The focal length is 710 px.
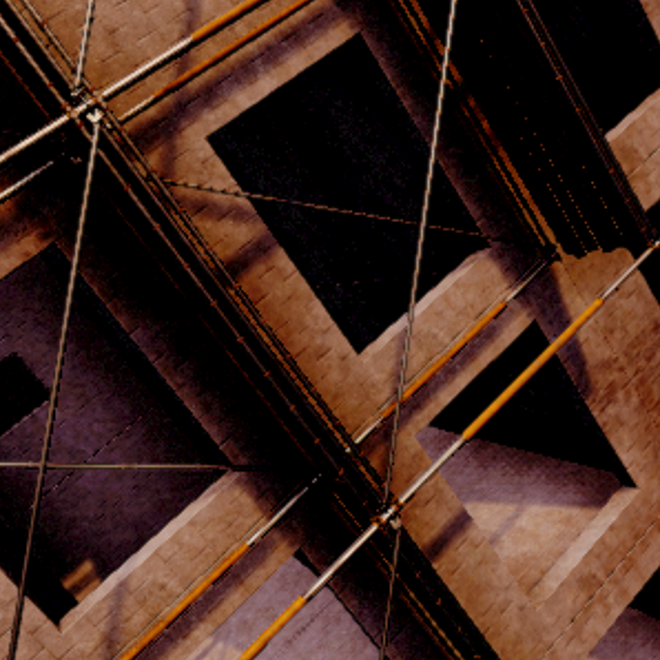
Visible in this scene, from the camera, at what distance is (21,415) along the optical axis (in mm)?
17421

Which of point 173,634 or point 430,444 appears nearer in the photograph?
point 173,634

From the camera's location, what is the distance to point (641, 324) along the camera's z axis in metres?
9.63

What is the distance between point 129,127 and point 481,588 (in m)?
6.56

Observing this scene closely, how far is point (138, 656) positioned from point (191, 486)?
330 inches

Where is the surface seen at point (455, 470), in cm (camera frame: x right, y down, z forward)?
(236, 266, 1347)

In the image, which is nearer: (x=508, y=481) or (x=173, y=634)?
(x=173, y=634)

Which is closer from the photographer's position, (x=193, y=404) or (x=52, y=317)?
(x=193, y=404)

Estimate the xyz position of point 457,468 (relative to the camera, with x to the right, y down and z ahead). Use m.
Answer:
(2.40, 2.62, 13.49)

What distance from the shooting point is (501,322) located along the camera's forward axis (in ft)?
28.4

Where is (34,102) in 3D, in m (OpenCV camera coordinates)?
(-2.62, -2.01, 6.22)

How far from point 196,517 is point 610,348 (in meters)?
5.77

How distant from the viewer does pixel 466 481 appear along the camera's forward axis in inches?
510

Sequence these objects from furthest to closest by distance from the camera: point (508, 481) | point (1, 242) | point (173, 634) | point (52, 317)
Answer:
1. point (52, 317)
2. point (508, 481)
3. point (173, 634)
4. point (1, 242)

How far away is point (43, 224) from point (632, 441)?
7782 mm

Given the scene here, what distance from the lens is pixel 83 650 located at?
667cm

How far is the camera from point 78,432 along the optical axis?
1421 centimetres

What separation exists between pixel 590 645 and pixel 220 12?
8.88m

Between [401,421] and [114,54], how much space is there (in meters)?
4.87

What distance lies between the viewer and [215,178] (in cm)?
716

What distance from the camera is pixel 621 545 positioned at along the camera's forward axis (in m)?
9.52

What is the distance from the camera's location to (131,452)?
1465cm

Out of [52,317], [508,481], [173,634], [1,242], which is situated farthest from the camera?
[52,317]
